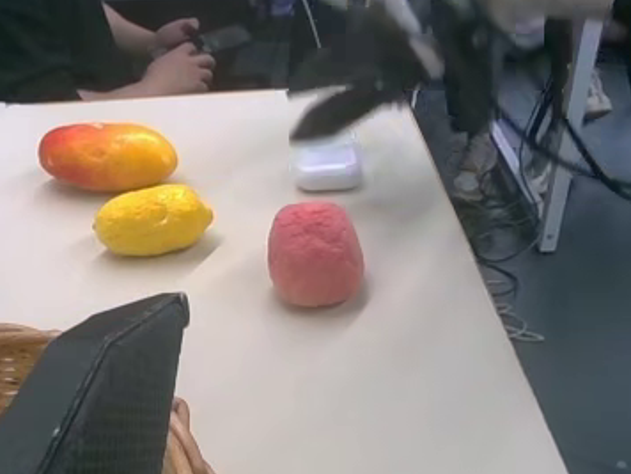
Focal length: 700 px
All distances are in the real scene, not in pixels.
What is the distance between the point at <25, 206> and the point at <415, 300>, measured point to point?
around 333 millimetres
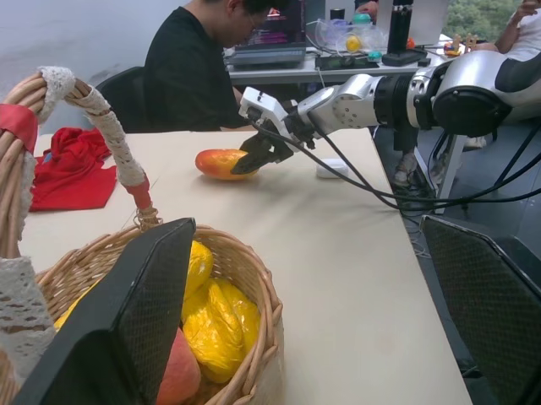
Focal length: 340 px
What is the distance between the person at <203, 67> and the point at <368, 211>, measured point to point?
around 695 millimetres
